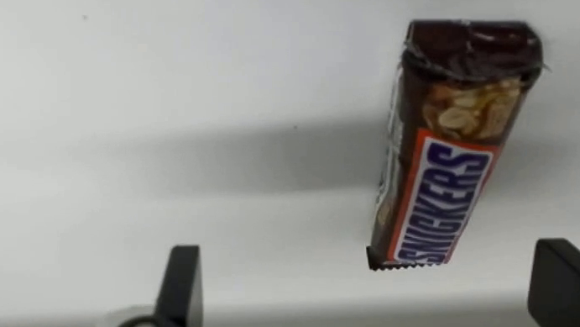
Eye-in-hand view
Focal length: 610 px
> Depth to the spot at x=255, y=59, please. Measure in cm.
about 17.2 cm
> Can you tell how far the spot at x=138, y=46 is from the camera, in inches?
about 6.5 in
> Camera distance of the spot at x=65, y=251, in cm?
about 26.7 cm
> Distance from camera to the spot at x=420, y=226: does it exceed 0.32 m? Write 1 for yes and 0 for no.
0
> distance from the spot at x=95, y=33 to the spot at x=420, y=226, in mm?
about 119 mm
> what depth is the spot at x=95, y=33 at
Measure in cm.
about 16.1 cm
